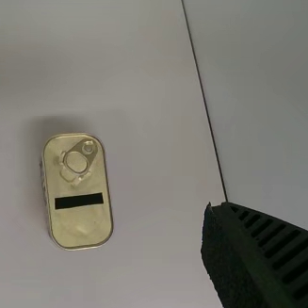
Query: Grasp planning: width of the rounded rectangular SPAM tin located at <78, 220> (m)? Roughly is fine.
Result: 0.06 meters
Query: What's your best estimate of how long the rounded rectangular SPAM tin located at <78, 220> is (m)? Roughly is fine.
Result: 0.10 meters
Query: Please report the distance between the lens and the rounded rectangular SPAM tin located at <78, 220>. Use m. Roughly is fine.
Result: 0.32 meters
